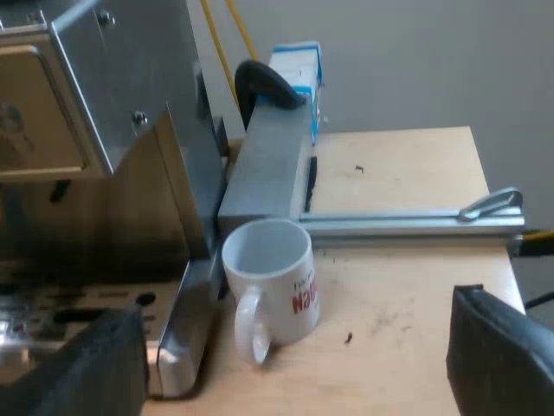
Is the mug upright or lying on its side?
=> The mug is standing upright.
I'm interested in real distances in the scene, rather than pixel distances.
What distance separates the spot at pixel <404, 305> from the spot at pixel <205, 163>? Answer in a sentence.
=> The direct distance between the spot at pixel <404, 305> and the spot at pixel <205, 163> works out to 243 millimeters.
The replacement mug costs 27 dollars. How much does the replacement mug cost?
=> 27 dollars
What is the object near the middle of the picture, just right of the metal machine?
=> It is a white mug with red lettering on its side.
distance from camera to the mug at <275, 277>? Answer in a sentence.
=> The camera sees the mug at <275, 277> at a depth of 440 millimeters.
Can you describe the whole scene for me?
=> A white mug stands on a pale wooden surface beside a shiny metal machine with a slotted tray. Metal bars sit behind the mug, with a plain grey wall in the background. Dark, blurry gripper fingers show at the lower edges of the view.
